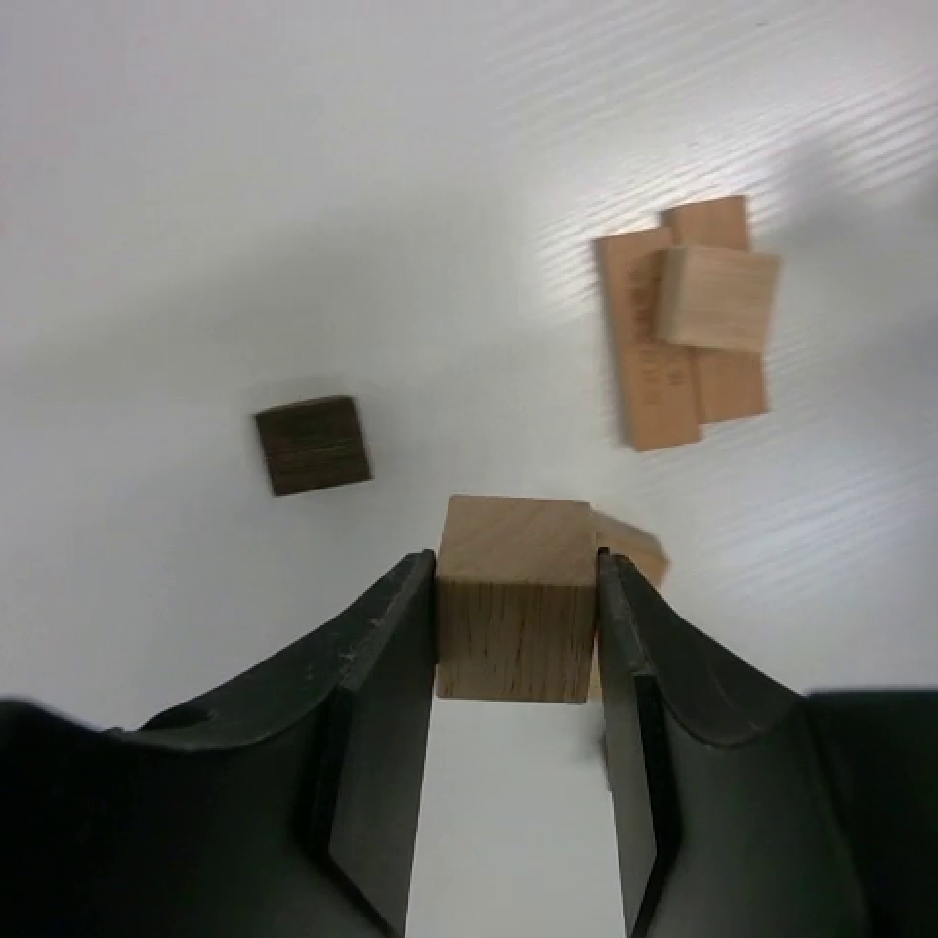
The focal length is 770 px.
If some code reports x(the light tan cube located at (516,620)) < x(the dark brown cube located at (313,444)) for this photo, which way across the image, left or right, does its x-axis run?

left

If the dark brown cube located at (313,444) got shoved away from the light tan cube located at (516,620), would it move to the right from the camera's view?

no

